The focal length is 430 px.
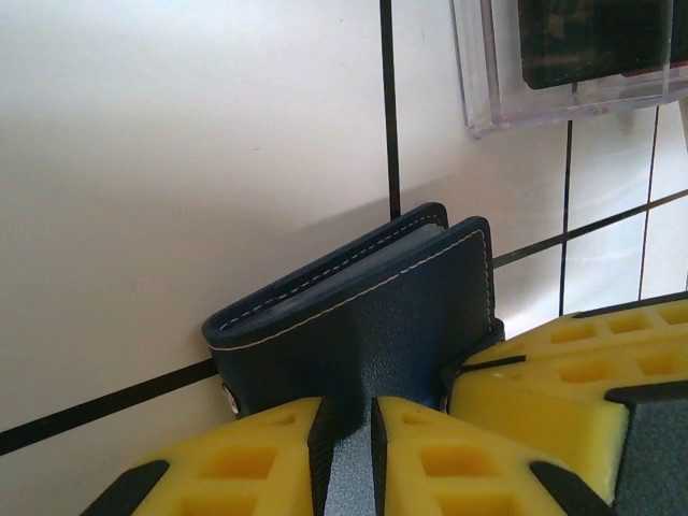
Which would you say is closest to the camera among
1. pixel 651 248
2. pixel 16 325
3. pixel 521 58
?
pixel 16 325

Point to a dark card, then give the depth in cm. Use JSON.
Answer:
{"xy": [597, 39], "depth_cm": 11.7}

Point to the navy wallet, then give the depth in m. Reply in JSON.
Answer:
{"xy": [366, 312], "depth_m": 0.092}

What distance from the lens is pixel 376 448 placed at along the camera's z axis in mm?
86

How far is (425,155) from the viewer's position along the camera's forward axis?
11.9cm

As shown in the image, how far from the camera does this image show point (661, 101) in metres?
0.105

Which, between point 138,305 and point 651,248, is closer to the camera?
point 138,305

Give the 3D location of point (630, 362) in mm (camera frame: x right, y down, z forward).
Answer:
(58, 20, 84)

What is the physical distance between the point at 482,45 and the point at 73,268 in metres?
0.121

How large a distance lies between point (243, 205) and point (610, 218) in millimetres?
193

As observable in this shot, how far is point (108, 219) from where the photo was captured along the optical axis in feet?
0.240

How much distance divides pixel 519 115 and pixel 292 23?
79 mm

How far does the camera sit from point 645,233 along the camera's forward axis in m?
0.242

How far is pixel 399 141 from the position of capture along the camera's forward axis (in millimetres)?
113

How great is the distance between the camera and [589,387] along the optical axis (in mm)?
79

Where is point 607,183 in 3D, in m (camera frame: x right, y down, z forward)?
(0.126, -0.037, 0.200)

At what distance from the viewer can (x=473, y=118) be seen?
12.7cm

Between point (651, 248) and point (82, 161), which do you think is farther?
point (651, 248)

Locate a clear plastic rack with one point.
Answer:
(484,75)

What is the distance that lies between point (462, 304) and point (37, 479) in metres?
0.095
